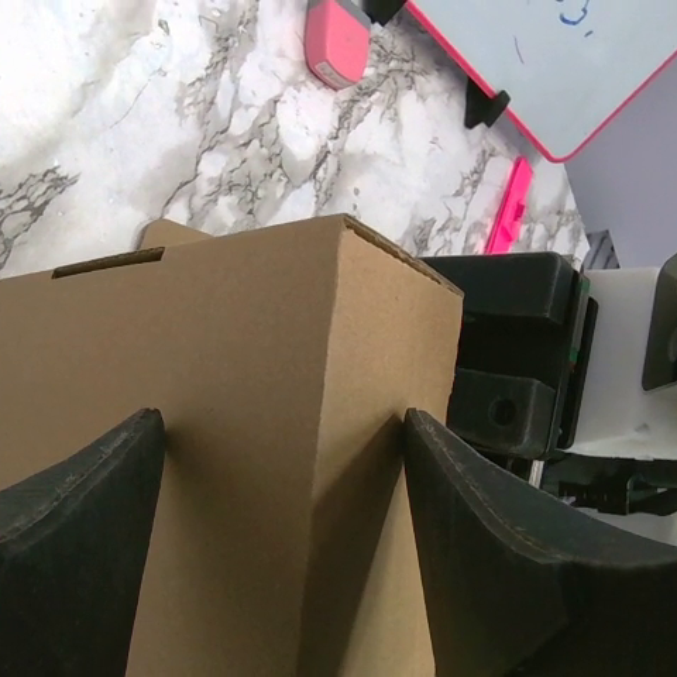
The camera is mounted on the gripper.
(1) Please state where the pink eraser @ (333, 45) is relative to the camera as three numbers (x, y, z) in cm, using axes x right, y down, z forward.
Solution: (1.4, -19.2, 39.1)
